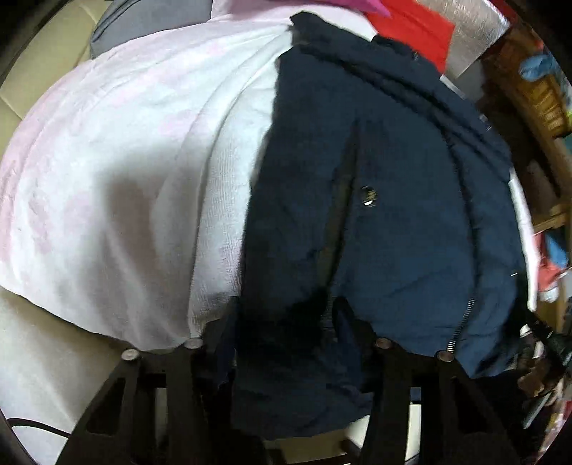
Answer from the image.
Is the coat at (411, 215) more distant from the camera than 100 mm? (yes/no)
yes
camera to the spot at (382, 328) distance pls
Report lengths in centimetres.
Looks like 15.2 cm.
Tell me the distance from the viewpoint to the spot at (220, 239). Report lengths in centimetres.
It's 13.4 cm away.
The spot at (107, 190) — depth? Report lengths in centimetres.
I'd say 13.0 cm.
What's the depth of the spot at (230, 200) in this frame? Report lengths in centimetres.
I'd estimate 14.0 cm.
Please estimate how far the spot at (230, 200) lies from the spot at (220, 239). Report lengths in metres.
That's roughly 0.027 m.
